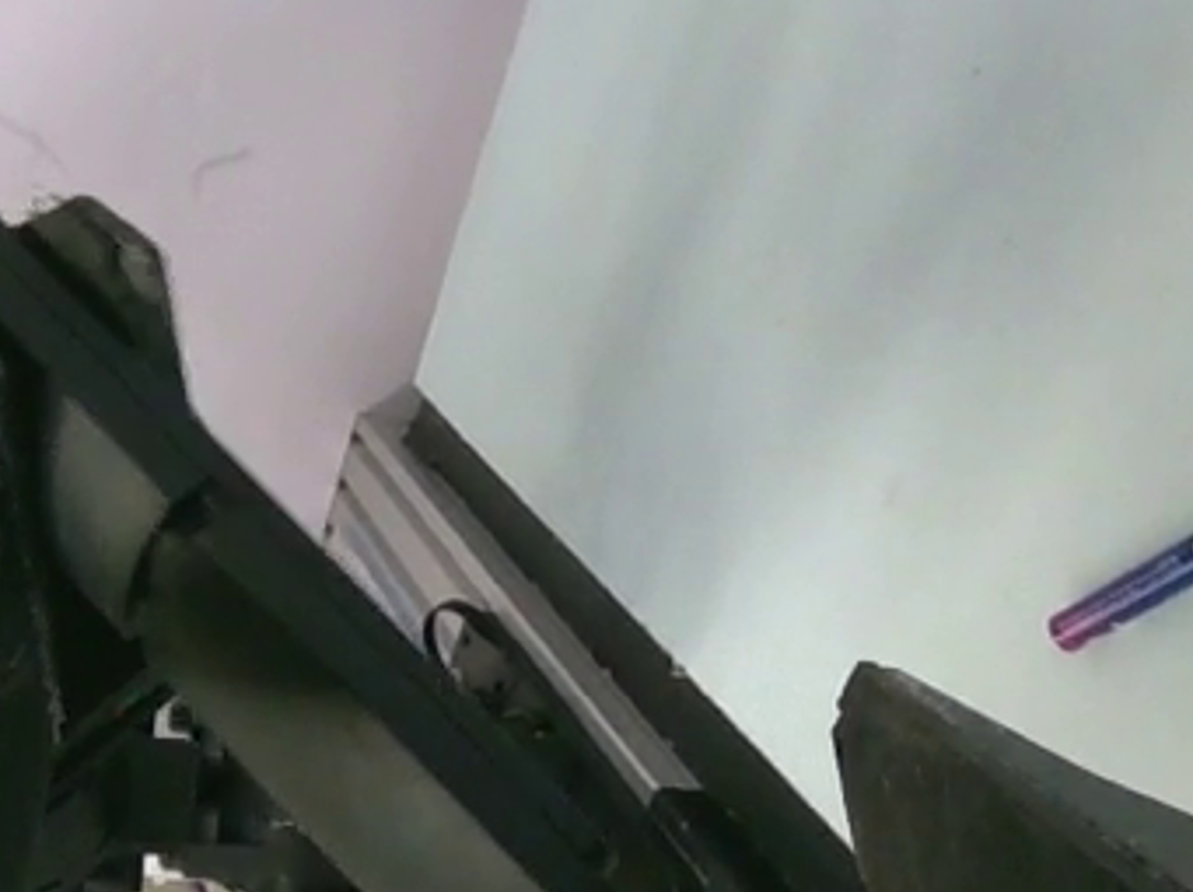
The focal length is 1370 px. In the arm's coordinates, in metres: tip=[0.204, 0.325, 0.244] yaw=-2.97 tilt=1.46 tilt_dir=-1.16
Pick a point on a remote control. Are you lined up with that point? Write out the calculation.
Remote control: at (302, 673)
Where the gripper would land if it went straight down: (441, 692)
Gap right in the image ≈ 0.010 m (measured parallel to the ground, though from here the point appears left of the landing spot)
Gap up in the image ≈ -0.004 m
Image right, in the arm's axes = (cos(yaw), sin(yaw)) = (cos(-2.97), sin(-2.97)) = (-0.985, -0.171)
Image up, in the arm's axes = (-sin(yaw), cos(yaw)) = (0.171, -0.985)
Move = gap right × image right + gap up × image up = 0.010 × (-0.985, -0.171) + (-0.004) × (0.171, -0.985) = (-0.011, 0.002) m
Target = tip + move = (0.204, 0.325) + (-0.011, 0.002) = (0.193, 0.327) m
Length of the move = √((-0.011)² + 0.002²) = 0.011 m
Lined up (within 0.02 m)? 0.011 < 0.02, so yes
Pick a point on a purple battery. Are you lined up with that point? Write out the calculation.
Purple battery: at (1135, 592)
Where the gripper would land if it went straight down: (441, 692)
Gap right in the image ≈ -0.068 m (measured parallel to the ground, though from here the point appears right of the landing spot)
Gap up in the image ≈ 0.072 m
Image right, in the arm's axes = (cos(yaw), sin(yaw)) = (cos(-2.97), sin(-2.97)) = (-0.985, -0.171)
Image up, in the arm's axes = (-sin(yaw), cos(yaw)) = (0.171, -0.985)
Move = gap right × image right + gap up × image up = -0.068 × (-0.985, -0.171) + 0.072 × (0.171, -0.985) = (0.079, -0.059) m
Target = tip + move = (0.204, 0.325) + (0.079, -0.059) = (0.283, 0.266) m
Length of the move = √(0.079² + (-0.059)²) = 0.099 m
Lined up (within 0.02 m)? 0.099 ≥ 0.02, so no
